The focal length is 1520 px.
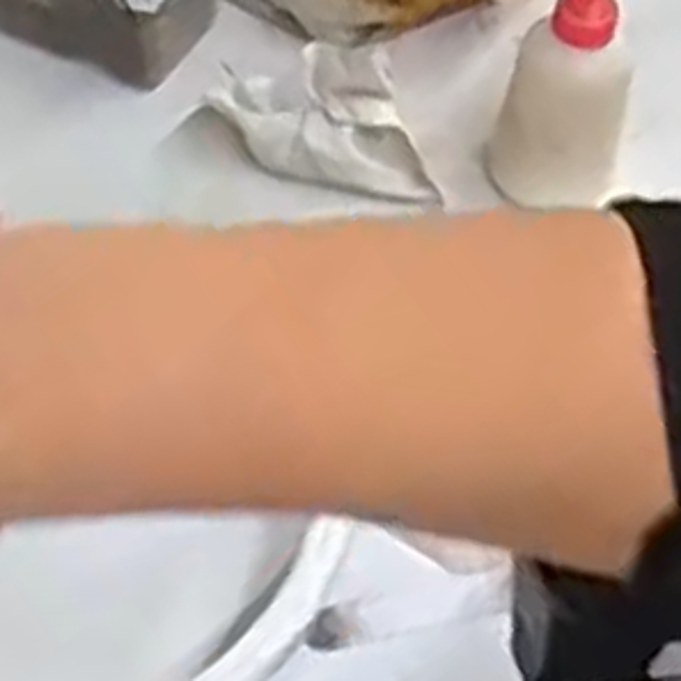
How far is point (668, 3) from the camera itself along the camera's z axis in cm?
88.5

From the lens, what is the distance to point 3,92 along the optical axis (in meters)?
0.808

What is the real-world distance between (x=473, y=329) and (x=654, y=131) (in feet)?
1.960

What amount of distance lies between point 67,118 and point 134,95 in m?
0.037

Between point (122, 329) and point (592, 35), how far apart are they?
1.539 ft

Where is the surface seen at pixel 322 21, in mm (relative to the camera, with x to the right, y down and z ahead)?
(-10, -175, 826)

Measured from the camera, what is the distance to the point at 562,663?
353mm

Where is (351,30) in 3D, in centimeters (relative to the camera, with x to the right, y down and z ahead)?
(0.6, -17.0, 82.9)

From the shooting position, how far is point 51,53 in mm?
822

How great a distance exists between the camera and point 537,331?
285 mm

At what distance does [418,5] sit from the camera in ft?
2.684

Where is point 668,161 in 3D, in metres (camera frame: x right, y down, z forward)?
(0.182, -0.099, 0.837)

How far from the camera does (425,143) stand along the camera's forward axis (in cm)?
82.4

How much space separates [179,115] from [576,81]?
21.7cm

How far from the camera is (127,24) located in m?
0.763

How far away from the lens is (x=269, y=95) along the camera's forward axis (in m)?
0.795
